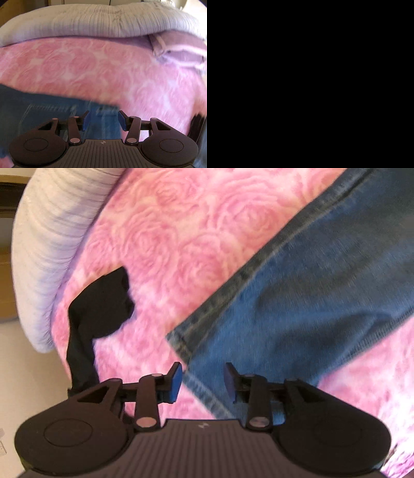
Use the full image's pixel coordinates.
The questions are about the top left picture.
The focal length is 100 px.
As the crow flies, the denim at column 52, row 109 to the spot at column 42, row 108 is 34 millimetres.
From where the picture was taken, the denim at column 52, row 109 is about 253 millimetres away.
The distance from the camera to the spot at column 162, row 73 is 394 millimetres.
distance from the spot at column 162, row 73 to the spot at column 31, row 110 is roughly 567 millimetres
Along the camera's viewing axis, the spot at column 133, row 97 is 309 millimetres out.
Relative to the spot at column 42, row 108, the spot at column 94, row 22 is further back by 137 millimetres.
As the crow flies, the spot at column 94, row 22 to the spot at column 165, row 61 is 429 millimetres.
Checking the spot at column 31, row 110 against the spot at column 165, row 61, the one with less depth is the spot at column 31, row 110.
